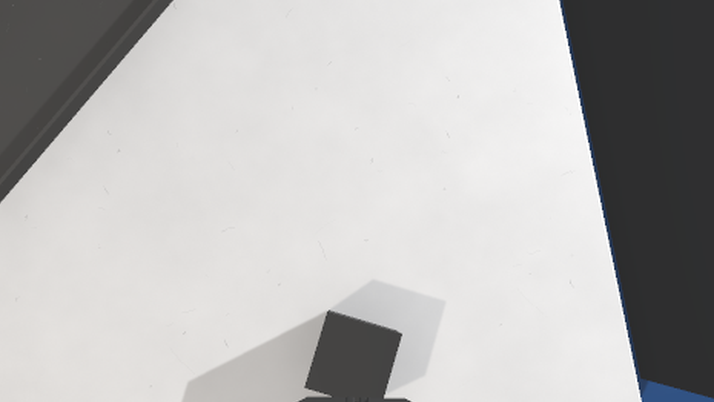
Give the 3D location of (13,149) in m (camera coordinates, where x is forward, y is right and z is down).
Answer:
(0.434, -0.220, -0.033)

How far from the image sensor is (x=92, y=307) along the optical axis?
42.4 cm

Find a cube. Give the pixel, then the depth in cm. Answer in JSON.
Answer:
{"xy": [352, 358], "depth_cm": 38.0}

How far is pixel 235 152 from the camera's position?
0.44 m

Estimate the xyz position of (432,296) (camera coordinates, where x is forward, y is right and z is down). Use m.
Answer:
(0.430, 0.048, 0.061)

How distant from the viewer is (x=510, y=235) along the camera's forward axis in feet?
1.43

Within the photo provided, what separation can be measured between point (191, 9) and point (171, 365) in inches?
9.13

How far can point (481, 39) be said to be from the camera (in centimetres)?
45.5

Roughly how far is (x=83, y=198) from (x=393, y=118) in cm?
20.6

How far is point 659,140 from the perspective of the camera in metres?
1.02

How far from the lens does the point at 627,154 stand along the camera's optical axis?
3.732 ft

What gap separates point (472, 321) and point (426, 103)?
145 mm

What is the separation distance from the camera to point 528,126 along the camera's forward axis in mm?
447

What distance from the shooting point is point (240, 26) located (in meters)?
0.45
